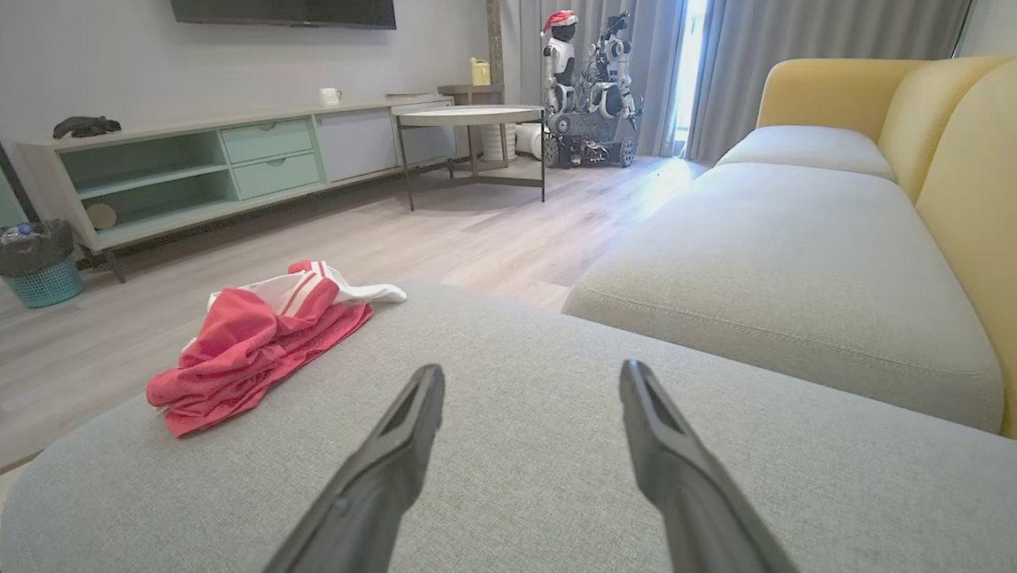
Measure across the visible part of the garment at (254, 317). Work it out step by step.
Physical size ≈ 9.4 cm
Edge pixels: (234, 288), (293, 372)
Size in pixels = √((293 − 234)² + (372 − 288)²) = 103 px
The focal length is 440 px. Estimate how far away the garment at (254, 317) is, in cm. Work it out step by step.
Depth = focal length × physical size ÷ size in pixels = 440 × 9.4 ÷ 103 = 40.2 cm
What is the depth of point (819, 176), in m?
1.178
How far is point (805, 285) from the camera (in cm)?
59.7
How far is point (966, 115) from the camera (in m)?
0.964
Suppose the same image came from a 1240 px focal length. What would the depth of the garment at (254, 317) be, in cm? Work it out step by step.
Depth = focal length × physical size ÷ size in pixels = 1240 × 9.4 ÷ 103 = 113.2 cm
